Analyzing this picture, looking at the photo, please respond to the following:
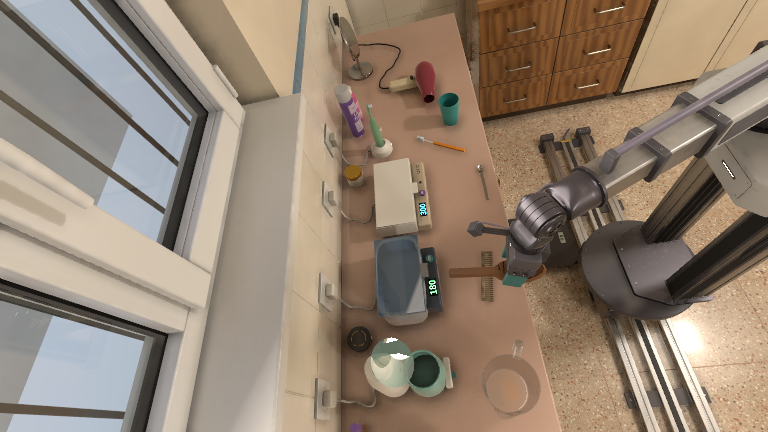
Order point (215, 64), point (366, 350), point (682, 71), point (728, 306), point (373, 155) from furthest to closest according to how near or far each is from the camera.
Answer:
1. point (682, 71)
2. point (728, 306)
3. point (373, 155)
4. point (366, 350)
5. point (215, 64)

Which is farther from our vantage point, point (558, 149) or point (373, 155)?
point (558, 149)

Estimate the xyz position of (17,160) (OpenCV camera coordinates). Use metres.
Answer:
(-0.328, -0.050, 0.339)

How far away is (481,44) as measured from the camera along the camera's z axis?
1886mm

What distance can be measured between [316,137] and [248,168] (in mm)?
378

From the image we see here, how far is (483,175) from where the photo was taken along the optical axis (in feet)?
4.107

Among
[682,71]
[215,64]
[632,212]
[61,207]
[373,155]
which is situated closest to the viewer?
[61,207]

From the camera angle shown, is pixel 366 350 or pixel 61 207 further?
pixel 366 350

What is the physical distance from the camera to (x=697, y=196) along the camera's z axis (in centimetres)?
127.3

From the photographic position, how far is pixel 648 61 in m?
2.025

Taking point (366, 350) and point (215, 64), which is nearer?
point (215, 64)

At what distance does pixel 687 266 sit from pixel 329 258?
125.8cm

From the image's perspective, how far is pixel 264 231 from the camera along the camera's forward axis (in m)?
0.735

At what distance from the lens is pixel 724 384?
150.5cm

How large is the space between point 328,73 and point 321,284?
2.822ft

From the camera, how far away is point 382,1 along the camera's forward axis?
209.6 centimetres

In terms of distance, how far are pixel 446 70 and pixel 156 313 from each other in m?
1.365

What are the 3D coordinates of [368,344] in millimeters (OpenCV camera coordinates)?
(-43, 355, 1045)

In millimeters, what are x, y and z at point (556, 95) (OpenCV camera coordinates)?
(1000, -699, 2194)

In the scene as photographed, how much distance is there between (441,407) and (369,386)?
0.194 metres

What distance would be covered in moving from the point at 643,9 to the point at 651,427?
1.820 m

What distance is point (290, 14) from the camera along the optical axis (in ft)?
3.664

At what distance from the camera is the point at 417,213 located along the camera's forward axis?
3.912 ft
